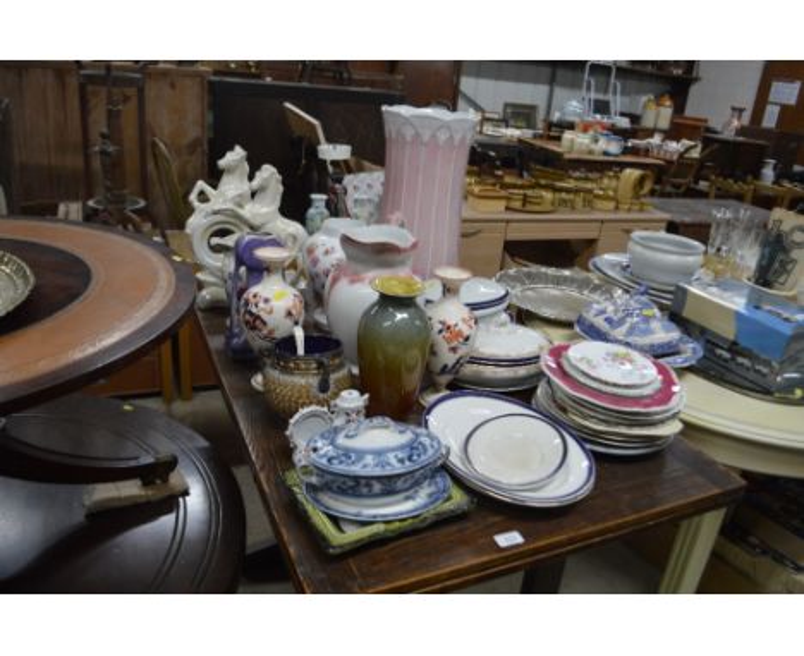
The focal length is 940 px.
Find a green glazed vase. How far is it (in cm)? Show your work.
Location: (394, 347)
Opposite edges: (389, 416), (397, 277)
Size in the image = √((397 − 389)² + (416 − 277)²) = 139 px
Physical size ≈ 26.7 cm
Distance from the camera = focal length × physical size ÷ size in the image = 940 × 26.7 ÷ 139 = 180.6 cm
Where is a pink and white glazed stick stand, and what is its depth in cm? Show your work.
Location: (426, 179)
Opposite edges: (423, 109), (430, 273)
Size in the image = √((430 − 423)² + (273 − 109)²) = 164 px
Physical size ≈ 40.4 cm
Distance from the camera = focal length × physical size ÷ size in the image = 940 × 40.4 ÷ 164 = 231.6 cm
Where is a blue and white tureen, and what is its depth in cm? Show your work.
Location: (371, 457)
Opposite edges: (298, 462), (445, 452)
Size in the image = √((445 − 298)² + (462 − 452)²) = 147 px
Physical size ≈ 25.5 cm
Distance from the camera = focal length × physical size ÷ size in the image = 940 × 25.5 ÷ 147 = 163.1 cm
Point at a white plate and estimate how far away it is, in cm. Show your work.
Location: (493, 406)
Opposite edges: (428, 407), (586, 493)
Size in the image = √((586 − 428)² + (493 − 407)²) = 180 px
Physical size ≈ 35.5 cm
Distance from the camera = focal length × physical size ÷ size in the image = 940 × 35.5 ÷ 180 = 185.4 cm
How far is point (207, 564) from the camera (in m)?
1.938
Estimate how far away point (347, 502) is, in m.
1.606
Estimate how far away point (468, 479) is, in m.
1.700
